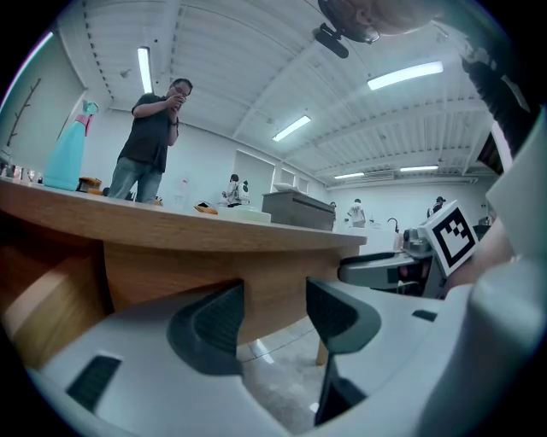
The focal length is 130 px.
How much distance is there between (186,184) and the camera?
8.540 feet

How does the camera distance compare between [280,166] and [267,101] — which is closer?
[267,101]

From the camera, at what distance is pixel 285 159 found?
4.146 m

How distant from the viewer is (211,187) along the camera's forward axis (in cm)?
315.4

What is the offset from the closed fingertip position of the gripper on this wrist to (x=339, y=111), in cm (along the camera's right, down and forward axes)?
(130.6, -220.7, 188.0)

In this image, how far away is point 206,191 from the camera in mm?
3078

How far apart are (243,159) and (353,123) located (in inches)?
121.54

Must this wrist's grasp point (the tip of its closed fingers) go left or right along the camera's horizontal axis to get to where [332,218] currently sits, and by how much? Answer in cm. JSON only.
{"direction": "right", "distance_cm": 69.3}

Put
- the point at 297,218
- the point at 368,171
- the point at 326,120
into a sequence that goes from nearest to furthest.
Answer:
1. the point at 297,218
2. the point at 326,120
3. the point at 368,171

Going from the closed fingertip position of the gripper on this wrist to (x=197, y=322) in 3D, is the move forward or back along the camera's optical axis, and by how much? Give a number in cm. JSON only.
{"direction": "back", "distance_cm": 7.1}

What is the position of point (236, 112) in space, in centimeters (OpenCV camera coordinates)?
(-88.3, -245.5, 242.7)

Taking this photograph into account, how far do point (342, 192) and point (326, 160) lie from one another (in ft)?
6.374

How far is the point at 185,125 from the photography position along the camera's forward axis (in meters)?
2.540

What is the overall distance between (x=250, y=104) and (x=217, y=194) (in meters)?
2.310

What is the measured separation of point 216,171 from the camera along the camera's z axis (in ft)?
10.526

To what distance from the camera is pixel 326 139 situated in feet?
9.341

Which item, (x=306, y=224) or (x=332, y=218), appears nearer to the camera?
(x=306, y=224)

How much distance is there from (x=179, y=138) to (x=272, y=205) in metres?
3.274

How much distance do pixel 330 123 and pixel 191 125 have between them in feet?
11.451

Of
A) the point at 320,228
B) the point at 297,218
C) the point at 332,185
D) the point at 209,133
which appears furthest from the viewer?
the point at 332,185

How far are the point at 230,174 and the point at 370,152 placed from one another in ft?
13.540

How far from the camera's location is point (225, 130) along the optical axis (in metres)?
3.020

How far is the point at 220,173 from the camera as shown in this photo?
3.291m

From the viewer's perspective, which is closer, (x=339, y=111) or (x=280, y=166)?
(x=339, y=111)

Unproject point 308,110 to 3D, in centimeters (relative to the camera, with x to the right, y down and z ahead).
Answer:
(71.2, -222.4, 215.9)

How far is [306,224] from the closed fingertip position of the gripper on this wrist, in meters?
1.125

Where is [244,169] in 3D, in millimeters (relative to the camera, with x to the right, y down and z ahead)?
(-925, -1478, 3723)
